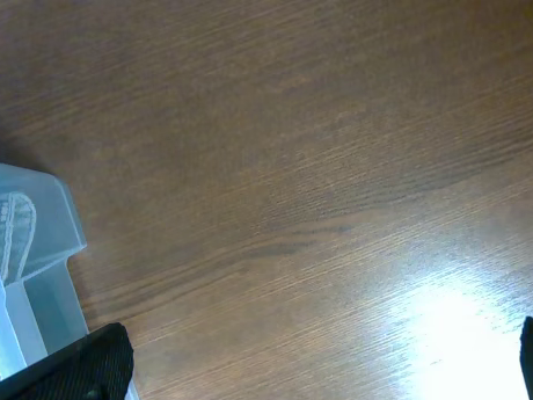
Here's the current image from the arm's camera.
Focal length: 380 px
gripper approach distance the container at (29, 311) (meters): 0.094
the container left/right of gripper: left
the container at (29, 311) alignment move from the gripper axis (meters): left 0.159, then down 0.069
